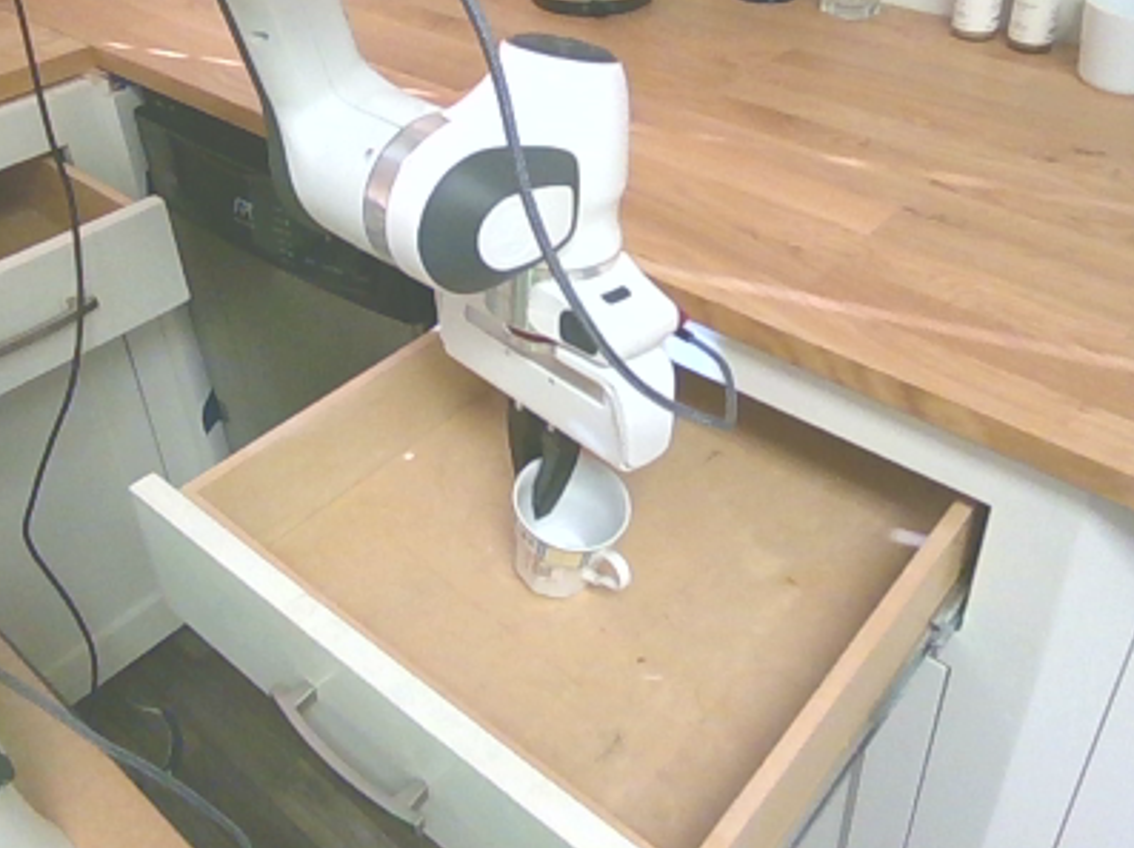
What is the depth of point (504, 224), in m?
0.598
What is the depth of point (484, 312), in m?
0.775
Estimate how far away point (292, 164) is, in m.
0.650
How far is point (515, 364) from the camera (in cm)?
75.9
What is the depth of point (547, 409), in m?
0.746
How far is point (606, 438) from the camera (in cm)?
70.7
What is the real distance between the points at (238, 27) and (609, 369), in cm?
28.7
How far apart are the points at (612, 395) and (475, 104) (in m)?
0.198
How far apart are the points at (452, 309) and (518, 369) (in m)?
0.074
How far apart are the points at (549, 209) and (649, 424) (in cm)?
16.0
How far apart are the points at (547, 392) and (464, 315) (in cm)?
9.1
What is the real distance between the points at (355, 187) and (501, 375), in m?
0.210
